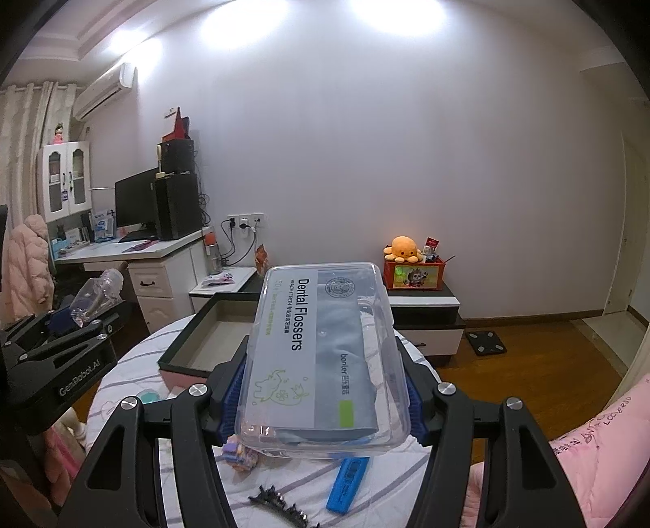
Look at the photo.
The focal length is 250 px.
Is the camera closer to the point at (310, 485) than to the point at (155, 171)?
yep
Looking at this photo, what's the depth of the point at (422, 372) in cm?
8.3 cm
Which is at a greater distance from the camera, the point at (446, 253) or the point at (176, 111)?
the point at (446, 253)
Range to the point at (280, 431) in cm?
6.8 cm
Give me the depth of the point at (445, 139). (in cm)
118.5 cm
